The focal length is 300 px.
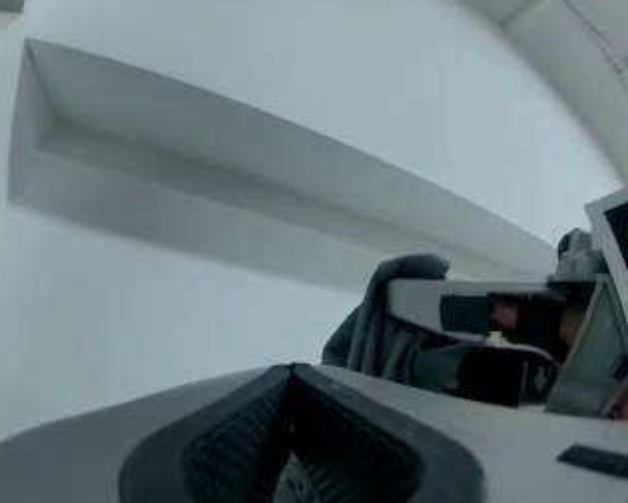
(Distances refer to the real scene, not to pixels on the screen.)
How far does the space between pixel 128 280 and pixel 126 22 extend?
12.66 inches

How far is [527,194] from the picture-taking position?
1.992ft

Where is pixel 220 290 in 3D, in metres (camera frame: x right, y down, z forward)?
(-0.124, 0.053, 0.390)

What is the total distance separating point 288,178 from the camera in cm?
45.0

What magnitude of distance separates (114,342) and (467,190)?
0.562 metres

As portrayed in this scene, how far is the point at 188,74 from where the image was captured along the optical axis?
0.931 feet

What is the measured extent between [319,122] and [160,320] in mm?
318

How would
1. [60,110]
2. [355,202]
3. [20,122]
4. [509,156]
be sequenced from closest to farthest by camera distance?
[20,122]
[60,110]
[355,202]
[509,156]

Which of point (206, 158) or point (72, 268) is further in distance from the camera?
point (206, 158)

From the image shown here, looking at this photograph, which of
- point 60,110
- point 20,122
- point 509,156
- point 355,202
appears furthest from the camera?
point 509,156

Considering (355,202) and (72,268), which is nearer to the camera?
(72,268)

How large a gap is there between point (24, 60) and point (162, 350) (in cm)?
38.6

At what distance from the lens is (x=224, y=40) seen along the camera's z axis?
322mm

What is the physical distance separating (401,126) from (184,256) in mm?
375

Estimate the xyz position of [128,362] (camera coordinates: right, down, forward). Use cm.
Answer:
(-21.6, 13.6, 31.2)

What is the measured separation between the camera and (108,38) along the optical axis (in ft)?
0.804

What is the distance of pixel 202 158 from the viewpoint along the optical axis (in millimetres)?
412

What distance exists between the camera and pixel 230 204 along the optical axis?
43.0 cm

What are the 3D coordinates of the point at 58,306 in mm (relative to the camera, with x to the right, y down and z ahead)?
(-299, 72, 286)

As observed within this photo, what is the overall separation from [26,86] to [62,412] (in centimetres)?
39.0

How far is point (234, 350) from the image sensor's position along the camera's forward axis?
378 mm

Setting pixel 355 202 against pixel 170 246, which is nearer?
pixel 170 246

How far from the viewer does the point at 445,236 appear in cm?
59.7
